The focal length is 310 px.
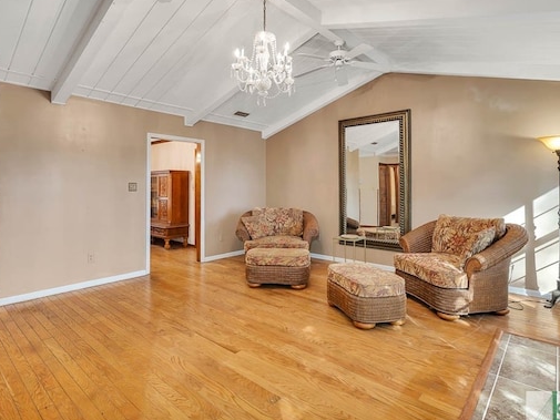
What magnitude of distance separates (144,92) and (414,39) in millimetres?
3427

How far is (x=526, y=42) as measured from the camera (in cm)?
291

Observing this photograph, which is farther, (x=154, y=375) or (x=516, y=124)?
(x=516, y=124)

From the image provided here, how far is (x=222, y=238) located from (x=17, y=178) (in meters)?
3.10

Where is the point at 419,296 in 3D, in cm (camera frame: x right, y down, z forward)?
(153, 95, 341)

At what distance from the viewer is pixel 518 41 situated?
2921 mm

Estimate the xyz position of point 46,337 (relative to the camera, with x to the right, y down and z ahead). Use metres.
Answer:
(-2.01, 1.09, 2.74)

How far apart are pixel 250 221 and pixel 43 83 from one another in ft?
10.7

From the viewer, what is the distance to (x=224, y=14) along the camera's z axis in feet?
10.3

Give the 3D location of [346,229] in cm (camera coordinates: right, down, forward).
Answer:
(115, 34, 535)

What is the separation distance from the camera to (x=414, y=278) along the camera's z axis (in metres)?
3.47

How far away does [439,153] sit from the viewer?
434 centimetres

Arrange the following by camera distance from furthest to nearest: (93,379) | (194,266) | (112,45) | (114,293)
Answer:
(194,266) → (114,293) → (112,45) → (93,379)

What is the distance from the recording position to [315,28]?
9.97 feet

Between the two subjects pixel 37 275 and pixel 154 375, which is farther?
pixel 37 275

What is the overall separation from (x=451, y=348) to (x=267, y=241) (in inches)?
113

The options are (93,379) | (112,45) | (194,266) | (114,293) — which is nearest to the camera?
(93,379)

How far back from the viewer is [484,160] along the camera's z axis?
396cm

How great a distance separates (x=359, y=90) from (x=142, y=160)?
362 centimetres

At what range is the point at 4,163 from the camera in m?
3.50

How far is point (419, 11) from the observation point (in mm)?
2588

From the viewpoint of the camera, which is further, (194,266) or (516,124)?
(194,266)

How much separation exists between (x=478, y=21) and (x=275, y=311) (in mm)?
3184
